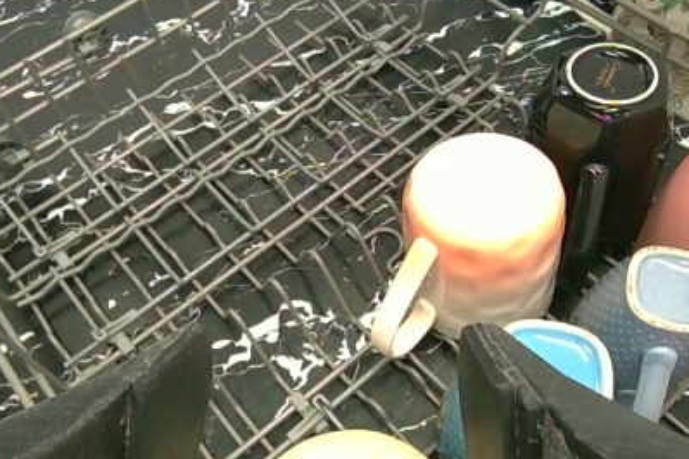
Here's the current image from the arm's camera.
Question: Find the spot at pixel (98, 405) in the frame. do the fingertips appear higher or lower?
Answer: higher

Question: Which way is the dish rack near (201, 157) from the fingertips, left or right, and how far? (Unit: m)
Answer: left: 0.115

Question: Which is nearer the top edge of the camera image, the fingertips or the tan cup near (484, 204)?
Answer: the tan cup near (484, 204)

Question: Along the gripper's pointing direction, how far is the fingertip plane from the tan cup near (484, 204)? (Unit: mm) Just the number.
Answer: 150

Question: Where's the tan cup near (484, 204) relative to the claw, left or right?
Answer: right

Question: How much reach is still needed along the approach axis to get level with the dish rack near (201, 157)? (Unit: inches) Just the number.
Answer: 11.8

